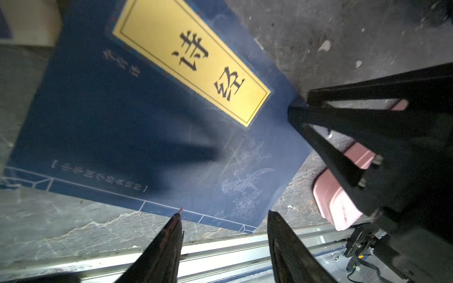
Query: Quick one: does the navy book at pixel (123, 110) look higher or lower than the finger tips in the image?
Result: higher
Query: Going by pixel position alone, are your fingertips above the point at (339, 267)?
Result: yes
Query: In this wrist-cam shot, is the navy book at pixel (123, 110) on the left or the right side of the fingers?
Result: left
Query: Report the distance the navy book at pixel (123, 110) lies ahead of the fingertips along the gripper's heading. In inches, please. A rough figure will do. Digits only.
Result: 1
